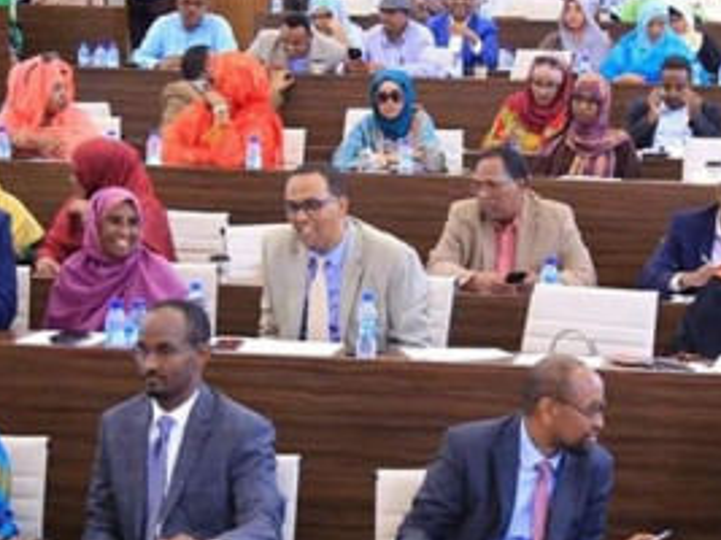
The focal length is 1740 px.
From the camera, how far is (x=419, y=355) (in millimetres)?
4808

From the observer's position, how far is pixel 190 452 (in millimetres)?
3986

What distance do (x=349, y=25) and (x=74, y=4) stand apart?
2.93 metres

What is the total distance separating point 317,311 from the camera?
18.5ft

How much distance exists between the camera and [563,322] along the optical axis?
552 centimetres

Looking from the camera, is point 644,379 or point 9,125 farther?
point 9,125

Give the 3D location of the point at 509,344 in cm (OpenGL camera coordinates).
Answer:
(51, -26, -596)

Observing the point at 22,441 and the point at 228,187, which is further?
the point at 228,187

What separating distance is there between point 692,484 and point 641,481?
14 centimetres

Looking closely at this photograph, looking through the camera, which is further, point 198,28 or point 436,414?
point 198,28

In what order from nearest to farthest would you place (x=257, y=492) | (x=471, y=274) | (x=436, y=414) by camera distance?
(x=257, y=492), (x=436, y=414), (x=471, y=274)

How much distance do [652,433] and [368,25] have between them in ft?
27.7

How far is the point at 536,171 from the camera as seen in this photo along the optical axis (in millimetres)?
8056

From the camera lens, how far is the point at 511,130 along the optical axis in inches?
329

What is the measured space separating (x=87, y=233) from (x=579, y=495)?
7.22ft

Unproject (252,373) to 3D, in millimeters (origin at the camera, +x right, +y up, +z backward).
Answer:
(-291, -283, -4772)

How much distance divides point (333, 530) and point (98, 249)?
1.28 m

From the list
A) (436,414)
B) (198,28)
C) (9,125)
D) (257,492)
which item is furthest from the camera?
(198,28)

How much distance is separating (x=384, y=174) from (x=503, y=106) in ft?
5.72

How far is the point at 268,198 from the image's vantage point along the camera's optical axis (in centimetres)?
734

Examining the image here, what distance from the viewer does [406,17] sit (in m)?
10.6

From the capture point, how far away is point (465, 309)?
597cm

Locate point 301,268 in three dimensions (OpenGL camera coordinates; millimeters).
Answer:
(-189, 4, -5647)
